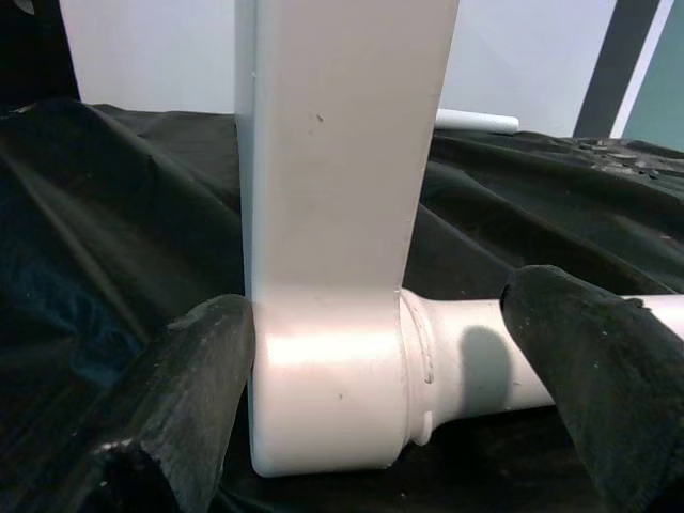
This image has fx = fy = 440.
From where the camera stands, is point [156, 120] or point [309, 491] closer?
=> Point [309, 491].
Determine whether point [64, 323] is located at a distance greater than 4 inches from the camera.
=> Yes.
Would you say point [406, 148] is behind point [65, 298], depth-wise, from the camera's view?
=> No.
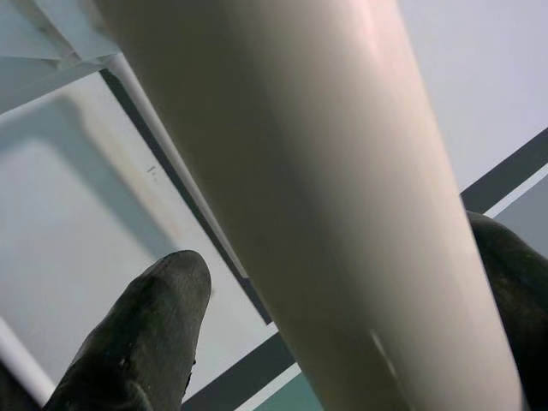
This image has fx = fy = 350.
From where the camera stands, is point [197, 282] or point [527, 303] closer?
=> Point [527, 303].
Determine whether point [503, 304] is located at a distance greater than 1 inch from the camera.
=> Yes.
